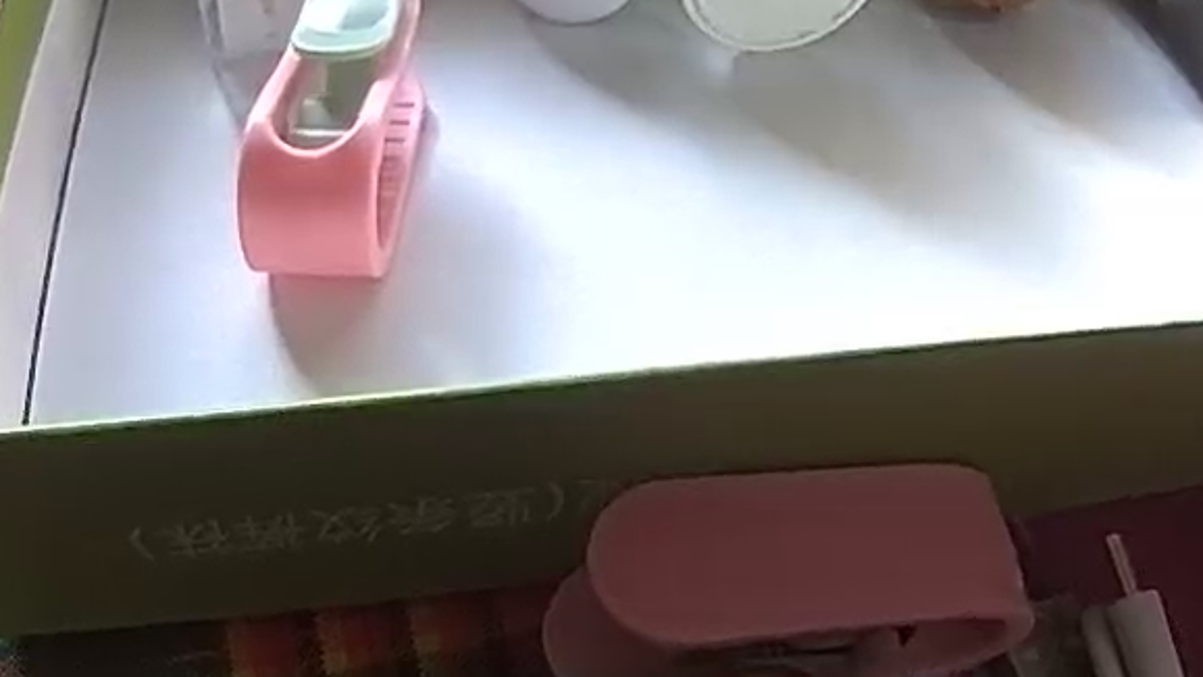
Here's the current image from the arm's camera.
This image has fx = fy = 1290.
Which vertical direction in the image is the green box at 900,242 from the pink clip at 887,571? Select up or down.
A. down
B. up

B

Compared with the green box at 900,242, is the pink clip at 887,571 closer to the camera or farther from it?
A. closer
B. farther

A

